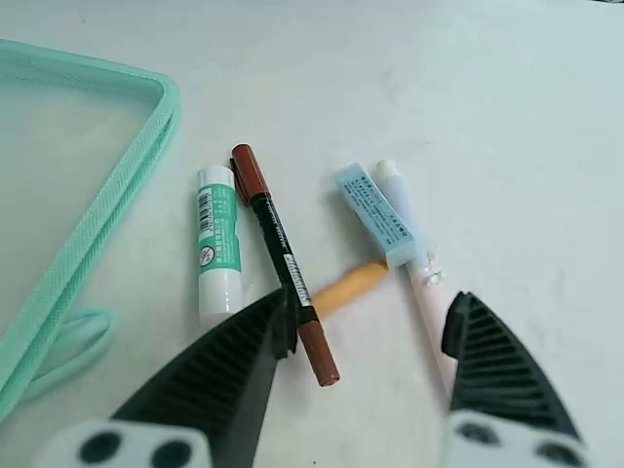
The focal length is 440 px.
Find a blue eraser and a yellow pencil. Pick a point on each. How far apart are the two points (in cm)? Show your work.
Blue eraser: pixel (375, 214), depth: about 19.9 cm
Yellow pencil: pixel (351, 285), depth: about 19.5 cm
Difference in the image plane: about 3.4 cm
Depth difference = 19.9 - 19.5 = 0.4 cm
Total distance = sqrt(difference in the image plane^2 + depth difference^2) = sqrt(3.4^2 + 0.4^2) = 3.4 cm
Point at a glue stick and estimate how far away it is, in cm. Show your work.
Pixel: (216, 243)
Edge pixels: (198, 247), (239, 246)
Size in pixels = sqrt((239 - 198)^2 + (247 - 246)^2) = 41 px
Actual size: about 1.8 cm
Depth = focal length * actual size / size in pixels = 440 * 1.8 / 41 = 19.3 cm
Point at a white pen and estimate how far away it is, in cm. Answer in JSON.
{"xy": [419, 264], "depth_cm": 19.6}
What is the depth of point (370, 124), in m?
0.251
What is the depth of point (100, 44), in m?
0.287
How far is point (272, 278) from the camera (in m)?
0.206
